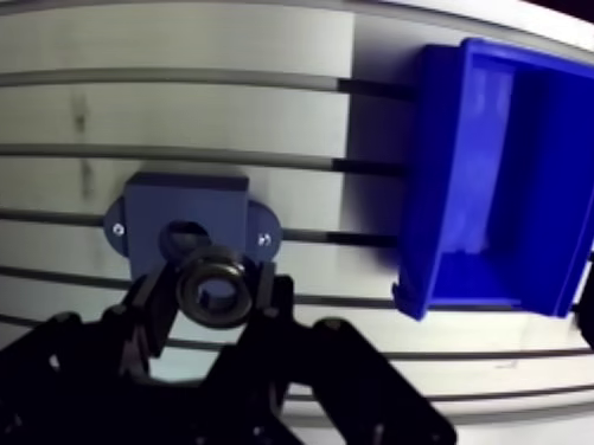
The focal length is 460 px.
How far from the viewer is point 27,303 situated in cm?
32.1

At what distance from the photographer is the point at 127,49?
247 mm

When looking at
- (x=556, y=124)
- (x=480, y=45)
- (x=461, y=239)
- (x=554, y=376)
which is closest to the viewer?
(x=480, y=45)

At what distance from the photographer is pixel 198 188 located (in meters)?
0.26

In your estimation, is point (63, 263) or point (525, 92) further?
point (63, 263)

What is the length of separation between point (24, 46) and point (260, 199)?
190 mm

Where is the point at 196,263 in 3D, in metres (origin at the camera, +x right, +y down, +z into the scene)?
(-0.038, 0.015, 0.169)

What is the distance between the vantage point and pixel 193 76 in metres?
0.26

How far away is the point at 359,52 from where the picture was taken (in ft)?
0.83

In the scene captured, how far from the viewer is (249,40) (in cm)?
24.8

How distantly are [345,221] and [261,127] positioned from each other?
8.2 centimetres

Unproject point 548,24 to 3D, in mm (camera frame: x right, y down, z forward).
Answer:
(162, -129, 241)

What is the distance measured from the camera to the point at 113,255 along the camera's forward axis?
303 mm

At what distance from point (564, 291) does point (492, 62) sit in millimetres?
148

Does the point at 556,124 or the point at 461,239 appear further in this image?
the point at 461,239

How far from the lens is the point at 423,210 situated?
247mm

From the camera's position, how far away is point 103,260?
30.5 cm

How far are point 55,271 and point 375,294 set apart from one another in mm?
240

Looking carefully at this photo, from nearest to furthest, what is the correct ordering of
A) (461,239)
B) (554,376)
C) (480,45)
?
(480,45), (461,239), (554,376)

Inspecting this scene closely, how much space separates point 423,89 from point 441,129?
44 mm

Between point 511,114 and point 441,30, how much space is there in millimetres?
72

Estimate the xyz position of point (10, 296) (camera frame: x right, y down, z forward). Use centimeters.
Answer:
(-23.7, 6.0, 31.8)

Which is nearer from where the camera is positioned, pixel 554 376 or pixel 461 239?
pixel 461 239
